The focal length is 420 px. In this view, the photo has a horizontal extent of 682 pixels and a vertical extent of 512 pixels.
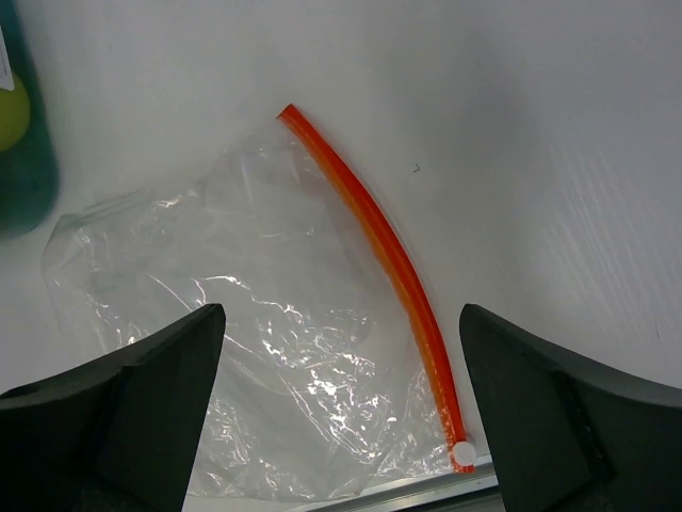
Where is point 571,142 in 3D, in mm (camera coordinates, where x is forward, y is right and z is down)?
(226, 124, -65)

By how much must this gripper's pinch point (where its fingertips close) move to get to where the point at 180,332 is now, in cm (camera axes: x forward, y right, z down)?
(-3.6, -4.3, 0.0)

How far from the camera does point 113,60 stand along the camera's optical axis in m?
0.29

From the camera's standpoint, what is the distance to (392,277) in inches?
10.21

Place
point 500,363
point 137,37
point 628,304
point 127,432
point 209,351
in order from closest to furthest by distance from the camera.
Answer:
point 127,432
point 500,363
point 209,351
point 628,304
point 137,37

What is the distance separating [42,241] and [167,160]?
5.48 inches

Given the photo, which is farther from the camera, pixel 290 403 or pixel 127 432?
pixel 290 403

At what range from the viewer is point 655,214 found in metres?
0.22

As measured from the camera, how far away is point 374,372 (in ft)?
0.92

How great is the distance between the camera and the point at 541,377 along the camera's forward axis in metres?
0.09

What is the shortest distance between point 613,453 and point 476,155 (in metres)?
0.20

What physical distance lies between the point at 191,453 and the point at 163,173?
0.742ft

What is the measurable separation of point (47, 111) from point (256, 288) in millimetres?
208

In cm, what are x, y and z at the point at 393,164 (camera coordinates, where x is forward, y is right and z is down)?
(25.2, 2.9, -5.8)

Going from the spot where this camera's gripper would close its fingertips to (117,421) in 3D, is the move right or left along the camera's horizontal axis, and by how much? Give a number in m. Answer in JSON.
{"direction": "left", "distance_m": 0.043}

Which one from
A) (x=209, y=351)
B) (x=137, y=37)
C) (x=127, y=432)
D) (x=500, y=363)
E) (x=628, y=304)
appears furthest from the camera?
(x=137, y=37)

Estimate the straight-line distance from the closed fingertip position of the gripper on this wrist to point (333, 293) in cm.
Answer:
12.8

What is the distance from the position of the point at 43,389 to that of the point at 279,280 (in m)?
0.21

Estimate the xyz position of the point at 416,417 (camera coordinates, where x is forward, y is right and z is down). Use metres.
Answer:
(0.280, 0.048, 0.105)

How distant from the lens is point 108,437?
0.255 feet

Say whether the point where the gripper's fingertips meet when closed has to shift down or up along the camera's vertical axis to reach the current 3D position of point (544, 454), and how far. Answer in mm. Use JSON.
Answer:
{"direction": "down", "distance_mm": 22}

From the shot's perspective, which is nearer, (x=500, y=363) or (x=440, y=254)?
(x=500, y=363)

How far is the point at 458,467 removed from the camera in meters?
0.28

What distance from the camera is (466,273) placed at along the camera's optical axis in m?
0.25

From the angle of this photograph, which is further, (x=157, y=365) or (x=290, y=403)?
(x=290, y=403)

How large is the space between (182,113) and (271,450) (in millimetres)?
252

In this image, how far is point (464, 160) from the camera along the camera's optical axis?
242 mm
